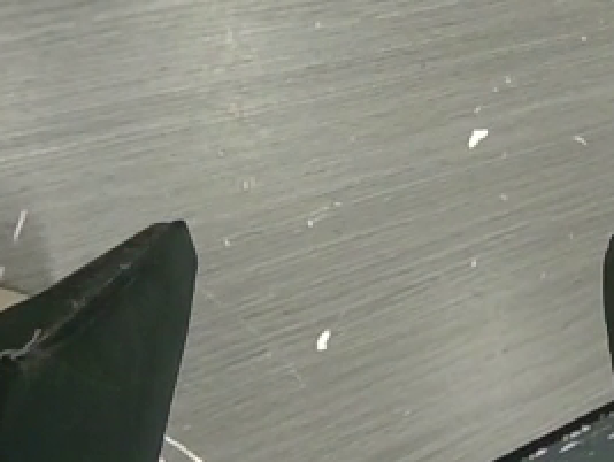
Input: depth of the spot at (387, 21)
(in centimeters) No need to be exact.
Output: 33 centimeters
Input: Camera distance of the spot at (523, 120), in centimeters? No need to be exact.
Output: 39 centimeters
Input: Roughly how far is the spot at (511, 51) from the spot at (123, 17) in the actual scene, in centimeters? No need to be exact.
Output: 17 centimeters
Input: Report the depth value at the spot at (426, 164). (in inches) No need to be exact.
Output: 15 inches
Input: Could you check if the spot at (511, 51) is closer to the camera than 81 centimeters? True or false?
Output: true
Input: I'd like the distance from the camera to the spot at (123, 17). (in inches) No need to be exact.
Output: 11 inches
